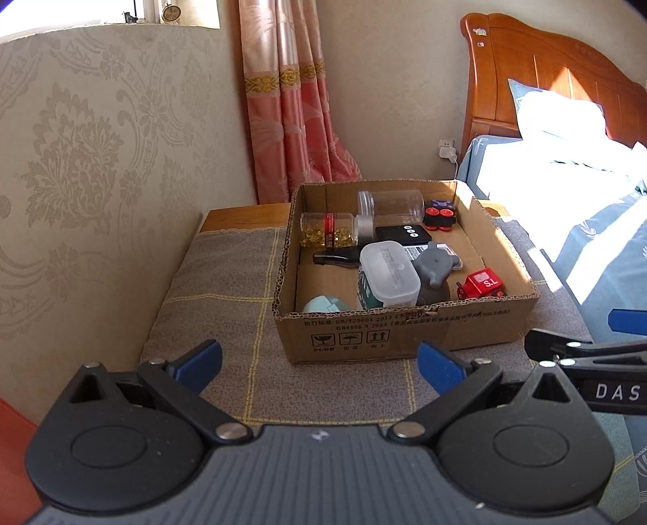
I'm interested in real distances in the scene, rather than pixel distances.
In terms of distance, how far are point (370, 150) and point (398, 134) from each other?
168 mm

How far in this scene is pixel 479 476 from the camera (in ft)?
0.134

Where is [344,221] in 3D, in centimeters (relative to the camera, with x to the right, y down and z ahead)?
(3.2, -6.2, 37.5)

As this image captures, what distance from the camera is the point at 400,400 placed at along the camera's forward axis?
259 mm

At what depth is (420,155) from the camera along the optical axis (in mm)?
1433

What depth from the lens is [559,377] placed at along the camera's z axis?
0.222 ft

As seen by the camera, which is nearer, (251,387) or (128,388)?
(128,388)

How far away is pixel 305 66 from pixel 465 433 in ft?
3.398

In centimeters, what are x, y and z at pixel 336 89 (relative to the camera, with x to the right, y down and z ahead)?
(7.9, -84.0, 121.2)

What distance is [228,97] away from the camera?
652 mm

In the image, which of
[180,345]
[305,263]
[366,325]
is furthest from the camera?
[305,263]

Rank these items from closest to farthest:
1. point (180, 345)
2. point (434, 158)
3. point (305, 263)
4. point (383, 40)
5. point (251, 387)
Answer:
1. point (251, 387)
2. point (180, 345)
3. point (305, 263)
4. point (383, 40)
5. point (434, 158)

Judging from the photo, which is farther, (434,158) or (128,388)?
(434,158)

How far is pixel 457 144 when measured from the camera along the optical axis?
1.382 m

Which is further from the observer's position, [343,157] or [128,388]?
[343,157]

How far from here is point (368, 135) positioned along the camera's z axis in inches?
53.77

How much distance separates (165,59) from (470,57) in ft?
4.180

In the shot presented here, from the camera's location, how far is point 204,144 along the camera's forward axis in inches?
20.82

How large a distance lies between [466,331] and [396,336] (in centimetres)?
7.1

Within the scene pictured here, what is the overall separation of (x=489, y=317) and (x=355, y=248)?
0.190 meters

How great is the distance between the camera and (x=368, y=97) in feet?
4.072

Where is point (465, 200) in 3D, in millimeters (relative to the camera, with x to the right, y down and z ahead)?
(217, -105, 404)

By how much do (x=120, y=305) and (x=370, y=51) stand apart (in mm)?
1387
